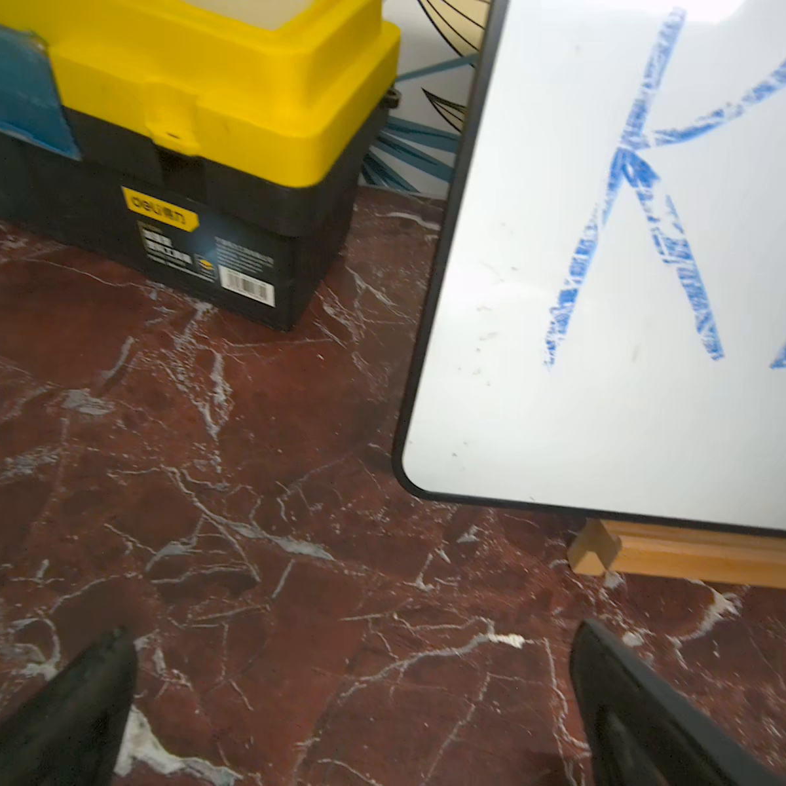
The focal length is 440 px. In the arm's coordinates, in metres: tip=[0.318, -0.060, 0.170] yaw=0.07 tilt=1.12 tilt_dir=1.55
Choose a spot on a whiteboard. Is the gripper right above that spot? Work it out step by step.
Whiteboard: at (700, 334)
Where the gripper would land: (295, 700)
Gap right in the picture: about 0.157 m
Gap up in the picture: about 0.119 m
Picture right, in the arm's axes = (cos(yaw), sin(yaw)) = (cos(0.07), sin(0.07)) = (0.998, 0.070)
Picture up, in the arm's axes = (-sin(yaw), cos(yaw)) = (-0.070, 0.998)
Move = gap right * picture right + gap up * picture up = 0.157 * (0.998, 0.070) + 0.119 * (-0.070, 0.998) = (0.148, 0.130) m
Goal = tip + move = (0.318, -0.060) + (0.148, 0.130) = (0.466, 0.070) m
Length of the move = sqrt(0.148^2 + 0.130^2) = 0.197 m
Lined up (within 0.02 m)? 0.197 >= 0.02, so no
